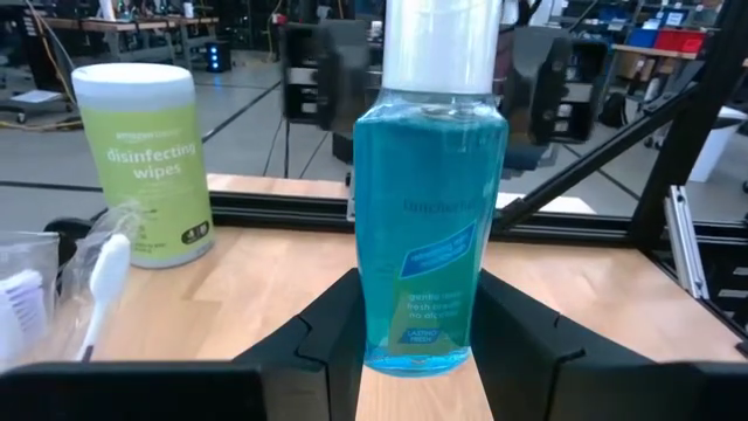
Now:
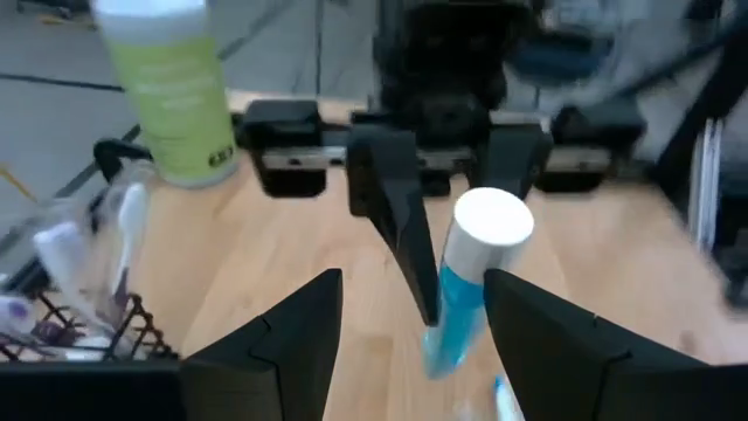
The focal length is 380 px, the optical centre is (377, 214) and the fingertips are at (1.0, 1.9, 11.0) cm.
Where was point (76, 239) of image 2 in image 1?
[36, 294]
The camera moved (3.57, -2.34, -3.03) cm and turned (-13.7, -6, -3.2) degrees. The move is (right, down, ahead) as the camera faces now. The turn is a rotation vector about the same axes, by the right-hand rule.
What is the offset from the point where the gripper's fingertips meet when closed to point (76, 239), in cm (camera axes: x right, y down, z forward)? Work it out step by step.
Same point in image 1: (36, 294)
Lens distortion: small
Without the rotation = (36, 294) rotated by (13.7, 6, 3.2) degrees = (105, 183)
Disparity in y = 183 - 239 = -56 px
Pixels from centre = 183 - 214 = -31 px
Depth = (focal length * move down - pixels from centre * move ahead) / disparity = (380 * (-2.34) - (-31) * (-3.03)) / (-56) = (-889.2 - 93.93) / (-56) = -983.13 / (-56) = 17.6 cm
Right of the camera ≈ -14.1 cm
Down from the camera ≈ 1.2 cm
Offset = (right, down, depth) - fingertips = (-14.1, 1.2, 17.6) - (1.0, 1.9, 11.0) = (-15.1, -0.7, 6.6) cm
Between the fingers? no
